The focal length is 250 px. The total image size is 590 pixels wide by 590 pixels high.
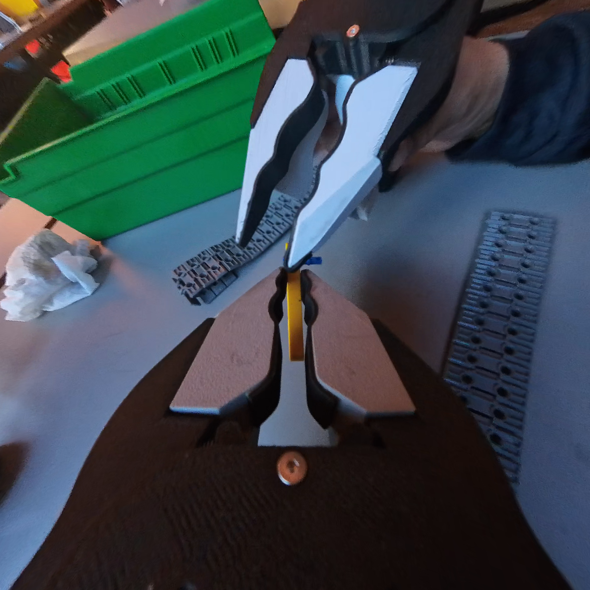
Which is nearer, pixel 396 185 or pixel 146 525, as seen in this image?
pixel 146 525

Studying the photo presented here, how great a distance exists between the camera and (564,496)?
114 mm

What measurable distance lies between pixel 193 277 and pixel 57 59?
6.624ft

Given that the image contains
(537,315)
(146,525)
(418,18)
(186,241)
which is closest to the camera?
(146,525)

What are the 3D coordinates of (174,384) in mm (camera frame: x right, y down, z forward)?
(-34, 25, 70)

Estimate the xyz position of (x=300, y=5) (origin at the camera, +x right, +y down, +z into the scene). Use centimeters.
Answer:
(0.3, -15.6, 13.4)

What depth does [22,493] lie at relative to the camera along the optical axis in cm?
17.9

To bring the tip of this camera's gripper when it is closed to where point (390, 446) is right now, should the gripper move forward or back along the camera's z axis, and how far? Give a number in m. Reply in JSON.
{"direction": "back", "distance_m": 0.095}

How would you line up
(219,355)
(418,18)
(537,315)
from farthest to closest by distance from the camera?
(537,315) > (418,18) > (219,355)

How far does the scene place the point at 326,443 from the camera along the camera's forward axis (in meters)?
0.148

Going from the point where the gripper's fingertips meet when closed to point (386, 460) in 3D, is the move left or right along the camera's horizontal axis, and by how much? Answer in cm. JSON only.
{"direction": "right", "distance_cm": 1.9}

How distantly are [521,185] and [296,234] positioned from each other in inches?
7.82

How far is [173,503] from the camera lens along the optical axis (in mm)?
45

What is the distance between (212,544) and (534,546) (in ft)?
0.182

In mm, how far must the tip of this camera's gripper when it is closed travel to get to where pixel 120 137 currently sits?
194

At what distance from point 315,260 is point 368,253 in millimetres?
77

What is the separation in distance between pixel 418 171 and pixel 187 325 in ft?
0.817

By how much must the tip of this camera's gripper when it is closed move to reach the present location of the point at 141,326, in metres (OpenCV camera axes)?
(-0.139, 0.044, 0.072)

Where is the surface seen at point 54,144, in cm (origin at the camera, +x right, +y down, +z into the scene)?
(-19.4, -12.1, 19.9)

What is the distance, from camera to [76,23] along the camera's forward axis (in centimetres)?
131.9

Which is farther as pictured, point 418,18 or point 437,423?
point 418,18

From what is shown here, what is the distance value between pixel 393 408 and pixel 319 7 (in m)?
0.186

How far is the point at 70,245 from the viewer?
0.277 m

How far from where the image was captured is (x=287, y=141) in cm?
13.5

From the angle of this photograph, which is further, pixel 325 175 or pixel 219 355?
pixel 325 175

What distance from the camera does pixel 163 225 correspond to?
28.5 cm

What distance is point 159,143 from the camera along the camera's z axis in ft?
0.713
